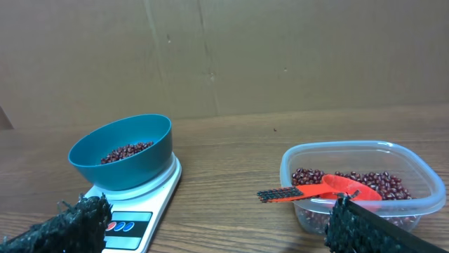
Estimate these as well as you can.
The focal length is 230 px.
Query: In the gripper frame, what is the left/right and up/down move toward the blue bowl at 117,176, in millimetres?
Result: Left: 150 millimetres; down: 127 millimetres.
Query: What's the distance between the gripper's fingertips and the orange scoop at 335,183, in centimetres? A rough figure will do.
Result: About 23 centimetres.
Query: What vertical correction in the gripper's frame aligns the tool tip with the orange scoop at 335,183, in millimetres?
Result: Down: 108 millimetres.
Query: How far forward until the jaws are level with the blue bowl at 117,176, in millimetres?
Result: About 189 millimetres.
